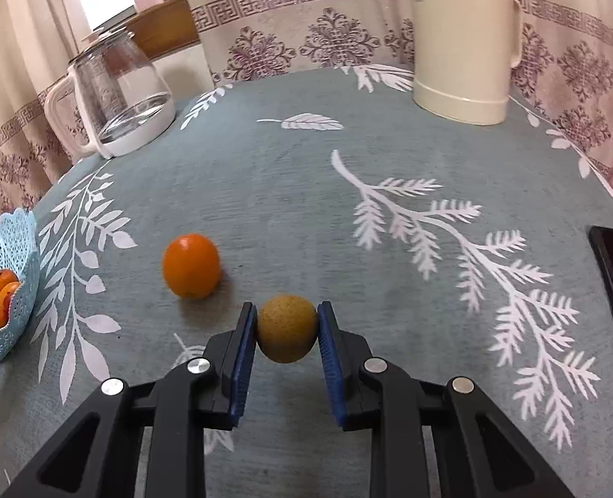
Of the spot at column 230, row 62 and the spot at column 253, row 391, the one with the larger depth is the spot at column 230, row 62.
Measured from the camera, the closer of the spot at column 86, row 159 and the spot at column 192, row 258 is the spot at column 192, row 258.
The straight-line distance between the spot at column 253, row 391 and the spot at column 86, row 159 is 511 mm.
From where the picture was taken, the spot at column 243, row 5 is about 374 mm away.
